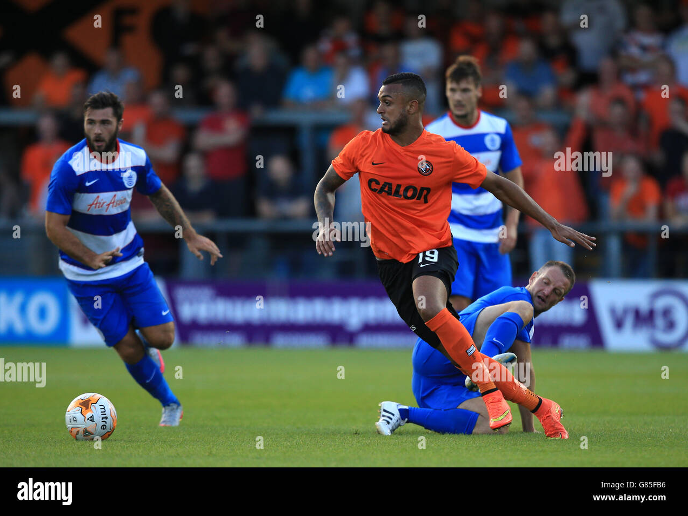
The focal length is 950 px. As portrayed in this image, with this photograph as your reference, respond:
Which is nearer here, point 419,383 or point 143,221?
point 419,383

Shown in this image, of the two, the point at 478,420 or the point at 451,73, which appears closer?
the point at 478,420

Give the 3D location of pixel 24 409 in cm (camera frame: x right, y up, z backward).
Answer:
(-291, -138, -865)

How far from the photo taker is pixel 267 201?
15.6 metres

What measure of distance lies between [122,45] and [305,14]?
3.79m

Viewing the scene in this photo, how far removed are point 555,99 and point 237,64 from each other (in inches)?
229

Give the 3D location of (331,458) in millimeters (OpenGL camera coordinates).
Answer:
(-77, -1188, -5625)

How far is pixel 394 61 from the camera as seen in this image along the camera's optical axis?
16.2m

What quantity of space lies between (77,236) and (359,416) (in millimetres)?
2801

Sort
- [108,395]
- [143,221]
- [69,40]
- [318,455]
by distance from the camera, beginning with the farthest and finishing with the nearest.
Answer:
[69,40]
[143,221]
[108,395]
[318,455]

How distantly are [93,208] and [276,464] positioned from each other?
123 inches

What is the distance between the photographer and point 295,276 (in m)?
15.6

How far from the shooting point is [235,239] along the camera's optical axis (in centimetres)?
1544

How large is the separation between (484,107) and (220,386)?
765cm

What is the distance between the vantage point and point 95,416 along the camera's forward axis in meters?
6.67

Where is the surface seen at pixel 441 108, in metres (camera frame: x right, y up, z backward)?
(1.71, 2.62, -16.69)

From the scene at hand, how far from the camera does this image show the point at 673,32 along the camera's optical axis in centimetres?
1698

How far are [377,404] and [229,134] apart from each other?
7.97 m

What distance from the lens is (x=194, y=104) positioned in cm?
1743

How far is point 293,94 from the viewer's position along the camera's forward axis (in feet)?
55.3

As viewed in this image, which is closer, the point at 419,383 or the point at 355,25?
the point at 419,383

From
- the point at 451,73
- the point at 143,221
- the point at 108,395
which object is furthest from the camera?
the point at 143,221

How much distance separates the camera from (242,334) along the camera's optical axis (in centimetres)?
1587
